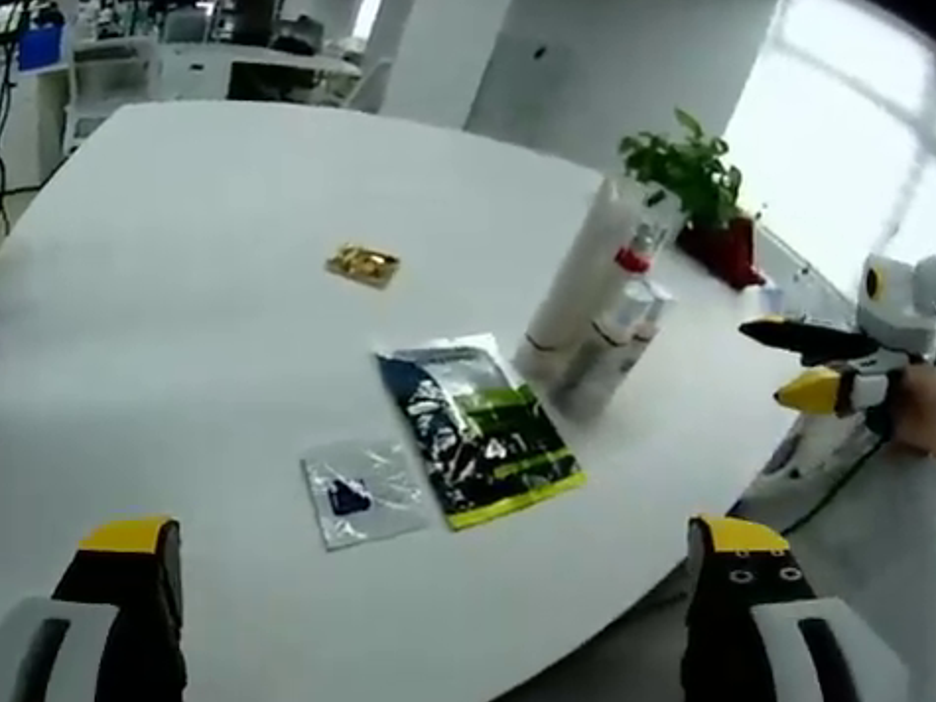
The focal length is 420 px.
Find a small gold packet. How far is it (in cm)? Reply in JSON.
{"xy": [361, 265], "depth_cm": 41.5}
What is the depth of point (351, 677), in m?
0.146
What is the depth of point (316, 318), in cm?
33.7
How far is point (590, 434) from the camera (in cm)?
32.6
